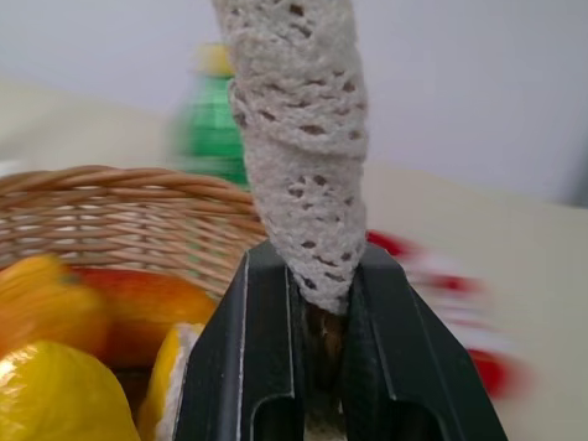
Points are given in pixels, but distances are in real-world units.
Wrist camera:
[INFO] measured distance point 347,27 to point 354,300: 0.036 m
[INFO] point 277,146 depth estimate: 0.066 m
[INFO] camera range to point 90,295: 0.192 m
[INFO] point 263,79 depth from viewpoint: 0.063 m
[INFO] point 354,300 depth value: 0.068 m
[INFO] real distance point 8,405 to point 90,295: 0.075 m
[INFO] depth order point 341,200 vs point 8,405 - farther: Point 8,405
